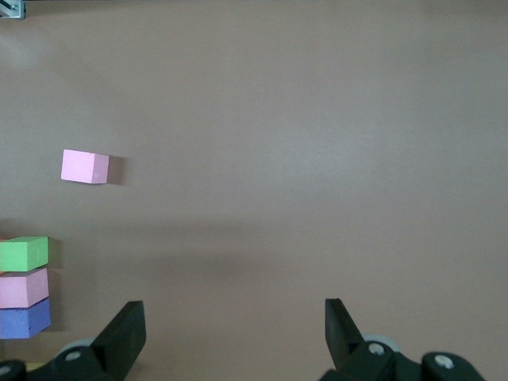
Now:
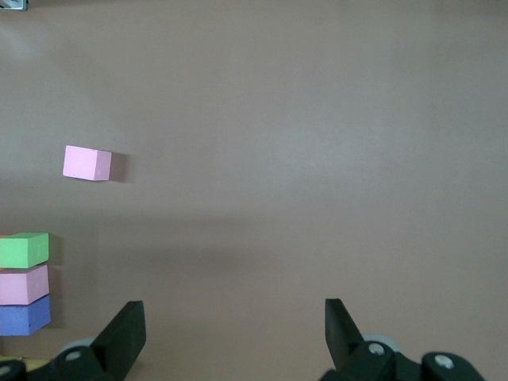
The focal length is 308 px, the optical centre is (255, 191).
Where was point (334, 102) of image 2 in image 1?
[327, 102]
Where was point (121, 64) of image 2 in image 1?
[117, 69]
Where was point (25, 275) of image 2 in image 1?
[24, 279]
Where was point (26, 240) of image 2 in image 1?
[26, 244]
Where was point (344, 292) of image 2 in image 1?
[344, 293]
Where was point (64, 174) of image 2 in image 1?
[62, 177]
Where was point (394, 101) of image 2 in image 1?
[387, 100]
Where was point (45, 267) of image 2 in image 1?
[45, 270]
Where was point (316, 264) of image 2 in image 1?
[312, 263]
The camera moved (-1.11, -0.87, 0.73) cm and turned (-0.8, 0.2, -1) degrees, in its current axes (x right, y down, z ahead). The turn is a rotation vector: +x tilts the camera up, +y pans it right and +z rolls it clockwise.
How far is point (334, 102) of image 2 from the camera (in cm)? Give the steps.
Match in image 1: (327, 102)
Lens distortion: small
Without the rotation = (327, 102) rotated by (0.8, -0.2, 1) degrees = (328, 99)
Disparity in x = 328 − 334 = -6 px, too small to triangulate
Depth ≈ 62.5 cm
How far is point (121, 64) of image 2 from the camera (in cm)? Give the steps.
Match in image 1: (117, 69)
Lens distortion: small
Without the rotation = (117, 69) rotated by (0.8, -0.2, 1) degrees = (117, 61)
Disparity in x = 117 − 121 = -4 px, too small to triangulate
Depth ≈ 63.8 cm
